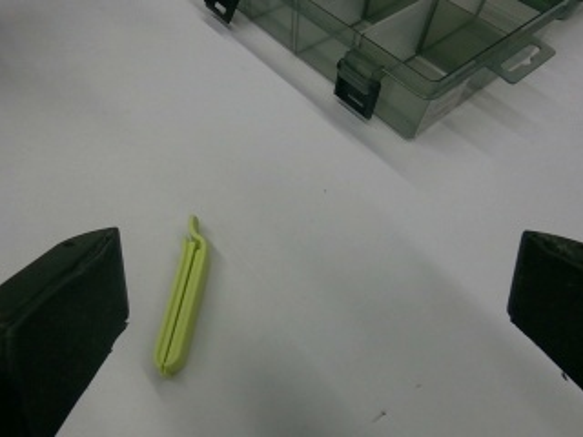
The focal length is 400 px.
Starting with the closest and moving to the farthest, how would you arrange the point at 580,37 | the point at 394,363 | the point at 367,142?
1. the point at 394,363
2. the point at 367,142
3. the point at 580,37

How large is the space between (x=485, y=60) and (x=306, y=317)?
0.154m

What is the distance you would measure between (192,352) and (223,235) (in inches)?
2.11

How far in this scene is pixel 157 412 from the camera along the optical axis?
5.67 inches

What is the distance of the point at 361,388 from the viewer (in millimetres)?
152

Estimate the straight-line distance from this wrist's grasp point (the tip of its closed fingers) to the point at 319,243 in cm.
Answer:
7.1

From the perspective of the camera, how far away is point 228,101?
23.0 centimetres

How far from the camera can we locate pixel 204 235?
18.3 cm

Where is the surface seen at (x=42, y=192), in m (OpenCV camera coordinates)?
(-0.123, -0.013, 0.192)

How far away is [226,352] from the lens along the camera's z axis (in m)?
0.156

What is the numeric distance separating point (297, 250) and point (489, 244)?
9.0 centimetres

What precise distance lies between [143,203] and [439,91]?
0.500ft

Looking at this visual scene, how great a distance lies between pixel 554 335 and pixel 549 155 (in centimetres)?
17.4

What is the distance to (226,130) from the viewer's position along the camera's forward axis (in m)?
0.218

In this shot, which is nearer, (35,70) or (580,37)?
(35,70)

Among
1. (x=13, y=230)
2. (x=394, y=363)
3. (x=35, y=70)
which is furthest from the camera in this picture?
(x=35, y=70)

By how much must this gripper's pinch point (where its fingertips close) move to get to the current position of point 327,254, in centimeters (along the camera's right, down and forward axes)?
(1.0, 1.0, 6.8)

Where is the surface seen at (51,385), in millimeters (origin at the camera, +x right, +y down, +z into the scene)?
(-38, 26, 61)

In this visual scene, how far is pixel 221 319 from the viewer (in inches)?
6.42

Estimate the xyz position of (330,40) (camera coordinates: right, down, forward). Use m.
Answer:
(0.021, -0.098, 0.217)

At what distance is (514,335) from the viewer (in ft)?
0.540

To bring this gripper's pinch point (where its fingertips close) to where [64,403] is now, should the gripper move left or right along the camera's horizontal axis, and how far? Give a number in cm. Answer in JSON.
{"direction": "left", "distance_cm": 4.4}

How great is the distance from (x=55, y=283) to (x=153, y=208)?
0.428 ft

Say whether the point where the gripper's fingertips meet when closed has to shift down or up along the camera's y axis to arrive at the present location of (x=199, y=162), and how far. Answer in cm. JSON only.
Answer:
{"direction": "up", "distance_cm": 3.5}

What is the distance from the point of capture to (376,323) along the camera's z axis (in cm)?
16.5

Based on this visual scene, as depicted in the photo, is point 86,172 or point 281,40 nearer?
point 86,172

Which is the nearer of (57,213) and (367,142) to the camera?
(57,213)
